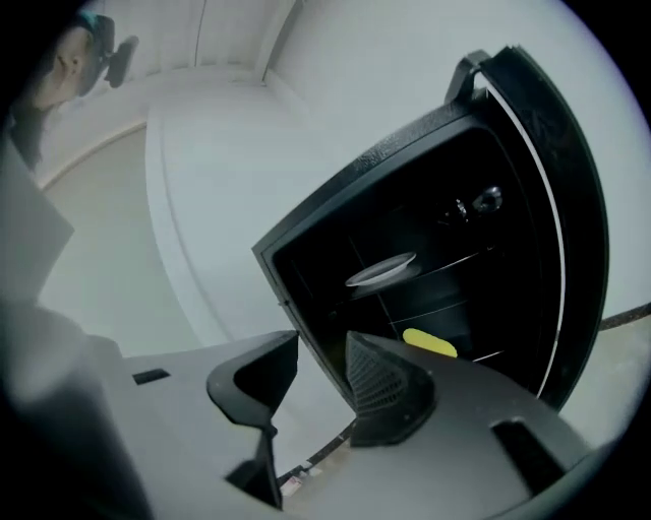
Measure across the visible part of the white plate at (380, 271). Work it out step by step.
Real span ≈ 15.7 cm
Opposite edges: (350, 286), (415, 254)
Apparent span = √((415 − 350)² + (286 − 254)²) = 72 px
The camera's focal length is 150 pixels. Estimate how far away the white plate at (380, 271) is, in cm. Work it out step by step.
Depth = focal length × real span ÷ apparent span = 150 × 15.7 ÷ 72 = 32.7 cm
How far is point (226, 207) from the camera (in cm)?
59.8
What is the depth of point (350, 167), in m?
0.147
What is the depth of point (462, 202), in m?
0.145
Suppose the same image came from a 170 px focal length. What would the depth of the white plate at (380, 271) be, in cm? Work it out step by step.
Depth = focal length × real span ÷ apparent span = 170 × 15.7 ÷ 72 = 37.1 cm
